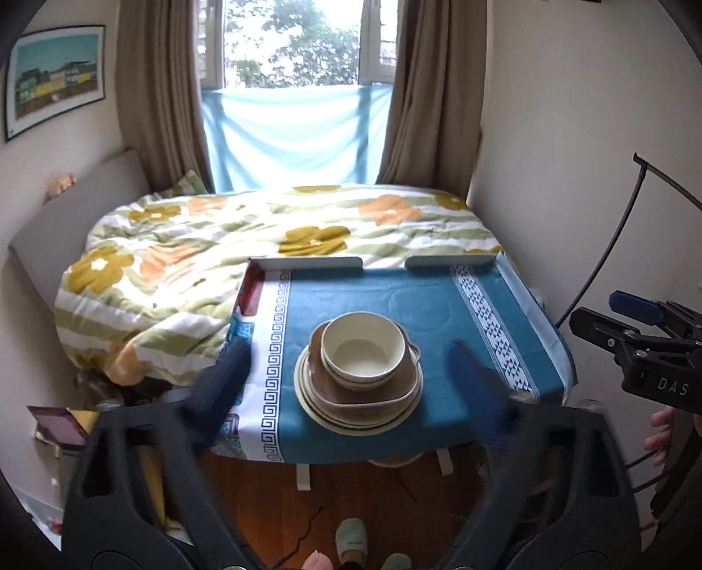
Prompt: For point [340, 293] and point [278, 211], whose distance to the camera is larger?
Response: point [278, 211]

Prompt: How far are point [278, 211] and point [340, 293] from each other, in mm? Say it as you would aloud.
Response: eight hundred thirty-six millimetres

Prompt: Please report the distance between the lens and point [206, 70]. Report lengths in mm. Say it as you would aloud.
Response: one thousand one hundred sixty-three millimetres

Prompt: What distance is point [400, 247] from the camera at, in mm? Say it as you would aloud.
Response: one thousand eighty-five millimetres

Prompt: Depth estimate for point [223, 320], please. Report lengths in mm. Say it as you would aloud.
Response: seven hundred fifty-eight millimetres

Prompt: Estimate the distance between the camera and point [227, 208]. Report lengths in mm. Say it as you would aloud.
Response: one thousand two hundred seventy-nine millimetres

